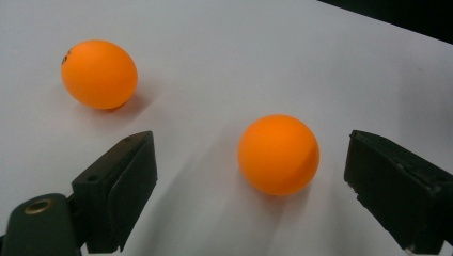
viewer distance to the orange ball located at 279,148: 10.1 cm
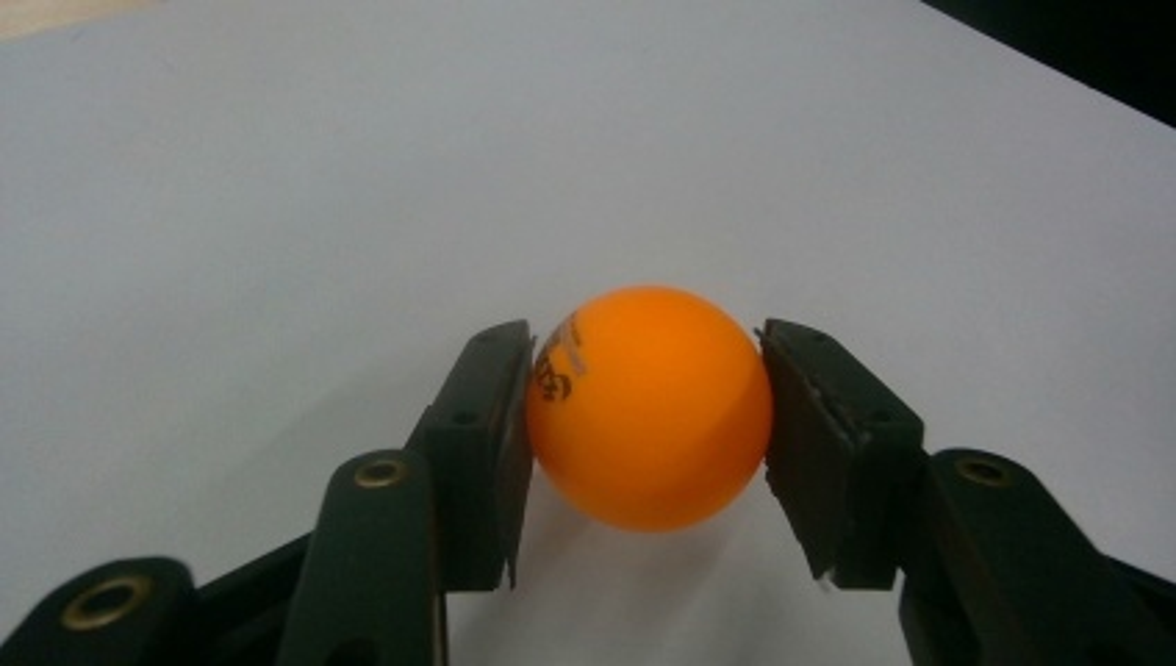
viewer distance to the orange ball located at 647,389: 7.2 cm
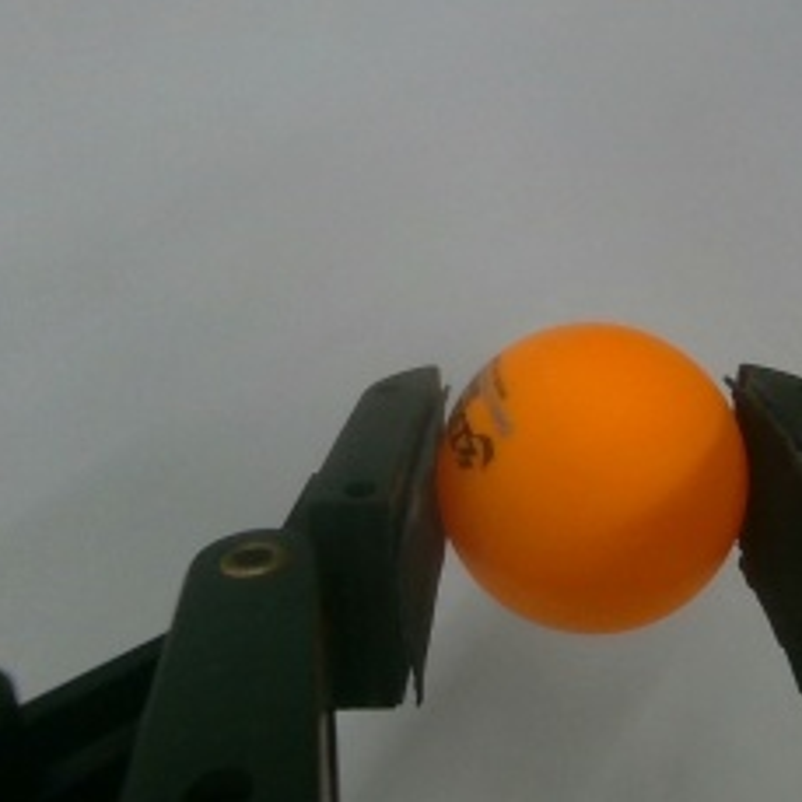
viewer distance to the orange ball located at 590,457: 7.2 cm
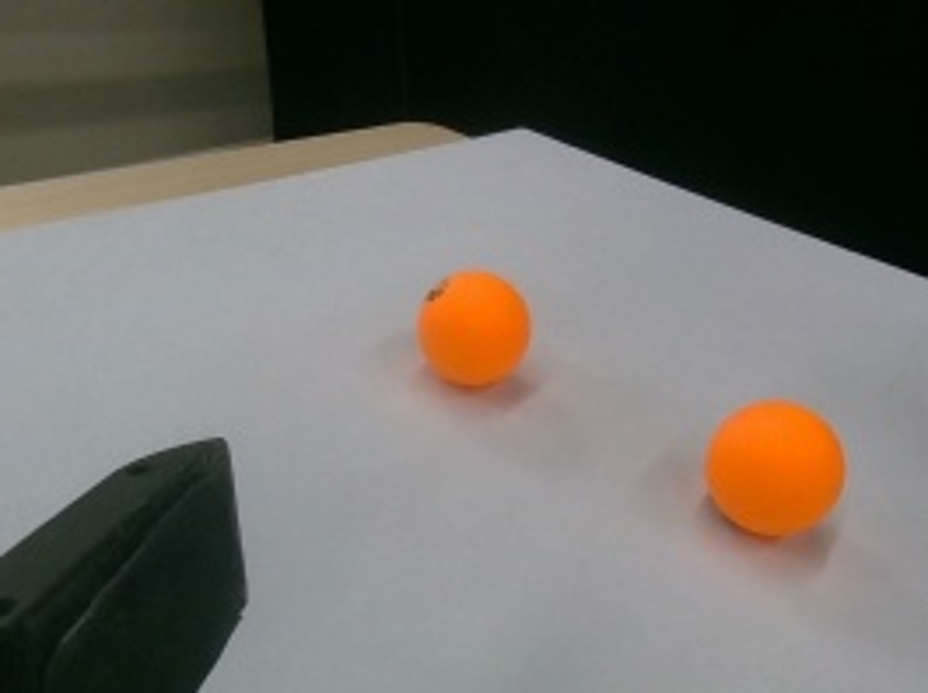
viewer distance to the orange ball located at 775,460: 21.2 cm
